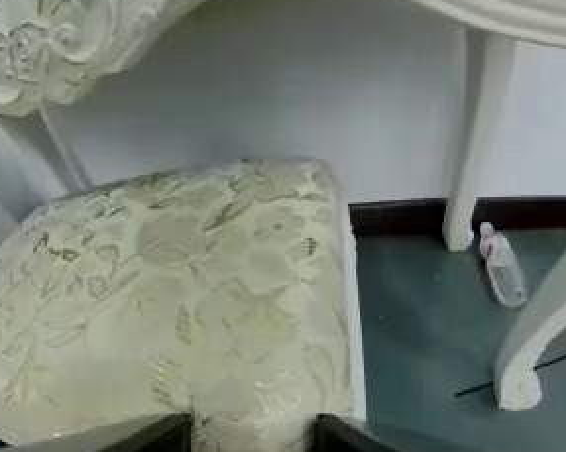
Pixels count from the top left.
Of point [462, 140] and point [232, 150], the shallower in depth is point [462, 140].
Between point [87, 124] and point [484, 337], the one that lies farther from the camera is point [87, 124].
In camera coordinates, point [350, 12] has a depth of 0.464 m.
As the crow flies, point [370, 415] to point [87, 124] is 0.838 m.
